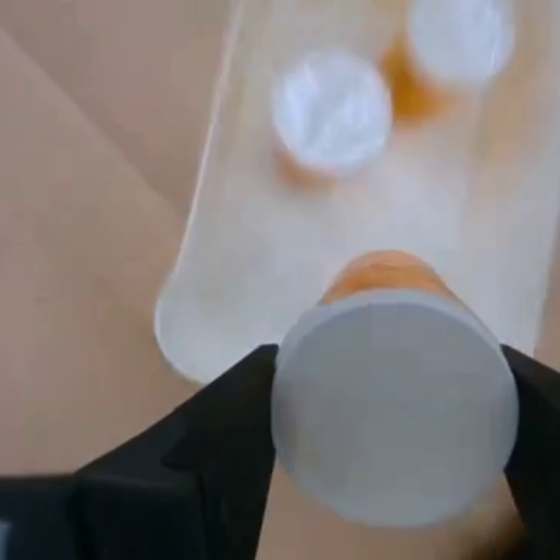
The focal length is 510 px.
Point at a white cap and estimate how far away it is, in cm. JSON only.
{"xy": [397, 403], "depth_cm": 8.8}
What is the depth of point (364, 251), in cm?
26.0
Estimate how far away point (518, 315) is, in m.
0.28
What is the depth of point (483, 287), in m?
0.27
